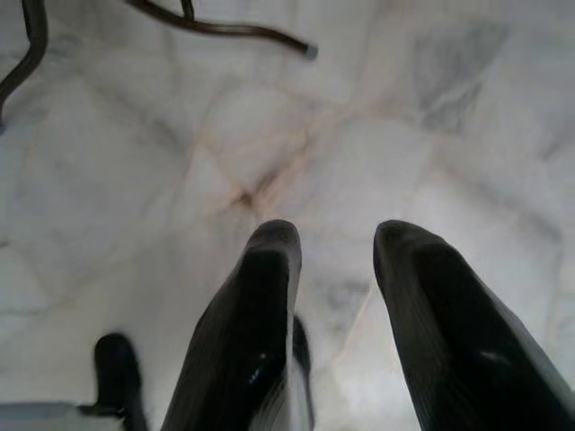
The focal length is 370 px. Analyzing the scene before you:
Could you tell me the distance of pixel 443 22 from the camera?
0.719m

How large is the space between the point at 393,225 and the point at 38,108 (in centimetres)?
96.1

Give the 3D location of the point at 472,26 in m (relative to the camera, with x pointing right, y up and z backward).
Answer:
(0.385, 0.385, -0.725)

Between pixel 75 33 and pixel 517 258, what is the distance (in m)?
1.055

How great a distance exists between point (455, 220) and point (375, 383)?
30.6 cm

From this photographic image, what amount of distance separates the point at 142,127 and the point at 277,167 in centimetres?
29.1

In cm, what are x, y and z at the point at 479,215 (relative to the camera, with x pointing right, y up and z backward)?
(33.8, -0.4, -61.7)

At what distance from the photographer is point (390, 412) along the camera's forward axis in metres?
0.572

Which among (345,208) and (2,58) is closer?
(345,208)

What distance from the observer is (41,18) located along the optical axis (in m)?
0.498

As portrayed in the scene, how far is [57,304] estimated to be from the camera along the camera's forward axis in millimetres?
628

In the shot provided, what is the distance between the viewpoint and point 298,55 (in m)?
0.691

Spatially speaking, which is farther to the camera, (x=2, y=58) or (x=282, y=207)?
(x=2, y=58)

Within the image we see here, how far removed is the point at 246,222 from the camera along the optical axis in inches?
25.15

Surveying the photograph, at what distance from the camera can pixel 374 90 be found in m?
0.668

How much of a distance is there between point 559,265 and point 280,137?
52.5 cm

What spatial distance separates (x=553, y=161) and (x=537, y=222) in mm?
122

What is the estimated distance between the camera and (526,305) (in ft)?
1.924

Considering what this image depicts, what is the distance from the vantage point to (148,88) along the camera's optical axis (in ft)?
2.457

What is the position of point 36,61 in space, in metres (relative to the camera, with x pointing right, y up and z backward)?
(-0.433, 0.266, -0.622)

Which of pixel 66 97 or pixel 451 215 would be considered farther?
pixel 66 97
